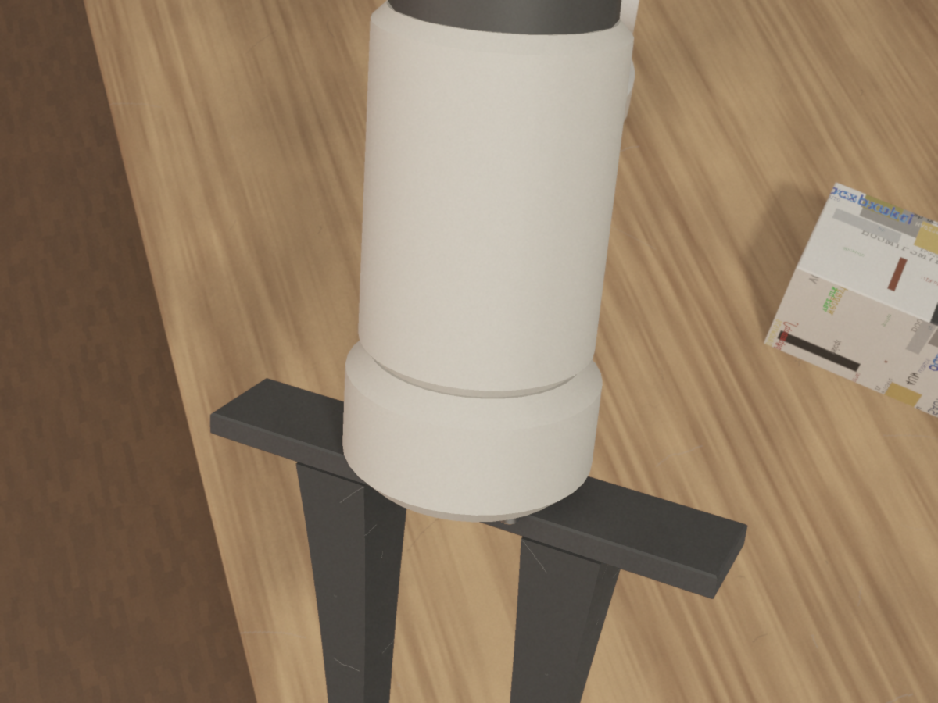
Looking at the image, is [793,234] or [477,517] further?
[793,234]

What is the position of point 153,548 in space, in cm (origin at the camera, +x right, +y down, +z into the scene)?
(-37.6, 23.6, 153.6)

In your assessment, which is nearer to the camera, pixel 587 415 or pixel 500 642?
pixel 587 415

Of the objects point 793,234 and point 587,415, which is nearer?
point 587,415

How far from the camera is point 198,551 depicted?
153.6 cm

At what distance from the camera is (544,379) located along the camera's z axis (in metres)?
0.264

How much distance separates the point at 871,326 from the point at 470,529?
0.767ft

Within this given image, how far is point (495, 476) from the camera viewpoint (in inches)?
10.50

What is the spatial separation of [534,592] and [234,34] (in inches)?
24.74

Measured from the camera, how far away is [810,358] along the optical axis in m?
0.716

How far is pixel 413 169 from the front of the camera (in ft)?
0.808

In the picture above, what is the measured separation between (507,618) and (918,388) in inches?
10.00

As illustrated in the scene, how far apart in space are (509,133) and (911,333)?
0.474 metres

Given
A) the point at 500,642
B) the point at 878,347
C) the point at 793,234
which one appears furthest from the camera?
the point at 793,234

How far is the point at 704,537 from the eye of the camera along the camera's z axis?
278mm

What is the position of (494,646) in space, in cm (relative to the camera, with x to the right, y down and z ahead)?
(1.3, 14.6, 63.6)

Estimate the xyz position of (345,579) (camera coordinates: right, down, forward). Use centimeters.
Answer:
(-3.0, 5.6, 31.5)

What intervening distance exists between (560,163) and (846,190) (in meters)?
0.480

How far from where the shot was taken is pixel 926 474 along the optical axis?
2.257 feet

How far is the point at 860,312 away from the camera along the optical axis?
2.179ft

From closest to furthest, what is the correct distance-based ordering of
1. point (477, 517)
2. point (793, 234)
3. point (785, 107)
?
point (477, 517), point (793, 234), point (785, 107)

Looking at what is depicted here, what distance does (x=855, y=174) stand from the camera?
788 millimetres

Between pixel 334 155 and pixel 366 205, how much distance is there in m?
0.536
